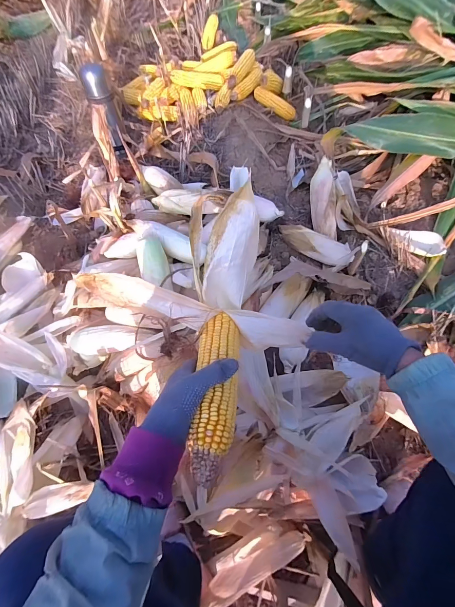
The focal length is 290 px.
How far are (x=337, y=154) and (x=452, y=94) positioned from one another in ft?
1.23

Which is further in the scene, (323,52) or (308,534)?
(323,52)

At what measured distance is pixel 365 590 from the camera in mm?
497

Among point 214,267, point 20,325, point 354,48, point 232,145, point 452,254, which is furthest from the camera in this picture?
point 354,48

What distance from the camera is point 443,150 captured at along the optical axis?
2.897ft

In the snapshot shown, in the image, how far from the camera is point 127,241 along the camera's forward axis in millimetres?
794

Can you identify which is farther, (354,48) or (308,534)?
(354,48)

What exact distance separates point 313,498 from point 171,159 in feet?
3.62

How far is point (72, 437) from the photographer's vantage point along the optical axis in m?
0.66

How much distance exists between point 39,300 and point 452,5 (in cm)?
162.5

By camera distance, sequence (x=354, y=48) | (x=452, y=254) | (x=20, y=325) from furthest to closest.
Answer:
(x=354, y=48) > (x=452, y=254) > (x=20, y=325)

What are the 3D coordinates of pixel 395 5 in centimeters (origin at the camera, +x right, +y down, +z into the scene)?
(58.9, -104.3, 101.5)

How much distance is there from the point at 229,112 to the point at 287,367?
106.0 centimetres

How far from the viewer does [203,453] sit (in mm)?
296

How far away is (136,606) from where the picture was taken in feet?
0.78

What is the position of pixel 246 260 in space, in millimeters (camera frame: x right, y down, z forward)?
(25, -56, 375)

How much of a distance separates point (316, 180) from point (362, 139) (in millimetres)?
285

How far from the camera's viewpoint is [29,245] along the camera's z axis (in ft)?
3.02

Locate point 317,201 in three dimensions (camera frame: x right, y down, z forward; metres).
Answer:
(0.269, -0.304, 0.863)

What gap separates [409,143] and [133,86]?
1151mm

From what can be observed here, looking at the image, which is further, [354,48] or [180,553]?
[354,48]

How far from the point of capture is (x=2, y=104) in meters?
1.22

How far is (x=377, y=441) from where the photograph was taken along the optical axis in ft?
2.17
